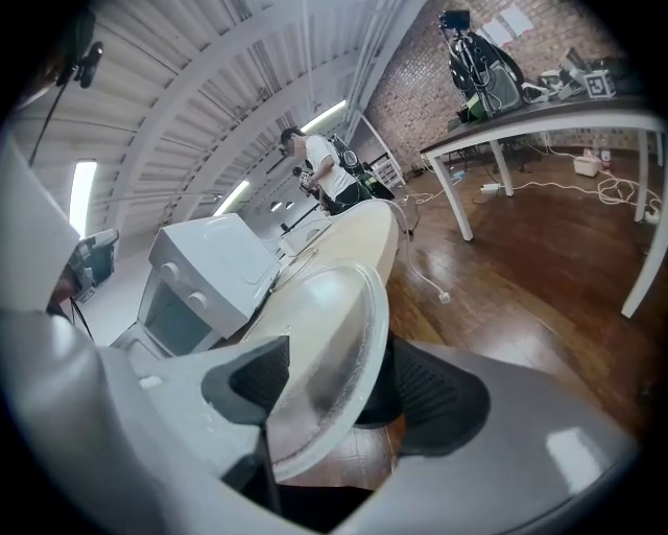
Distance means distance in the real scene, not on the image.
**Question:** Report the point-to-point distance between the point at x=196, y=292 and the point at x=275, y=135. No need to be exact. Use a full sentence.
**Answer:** The distance of the point at x=196, y=292 from the point at x=275, y=135 is about 4.06 m.

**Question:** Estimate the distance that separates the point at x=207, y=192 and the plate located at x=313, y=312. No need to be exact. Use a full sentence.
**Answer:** The plate located at x=313, y=312 lies at a distance from the point at x=207, y=192 of about 3.45 m.

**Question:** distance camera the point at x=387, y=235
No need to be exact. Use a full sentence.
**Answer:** The point at x=387, y=235 appears at a camera distance of 0.18 m.

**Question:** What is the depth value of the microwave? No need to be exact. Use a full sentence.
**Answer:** Measured from the camera, the microwave is 0.21 m away.

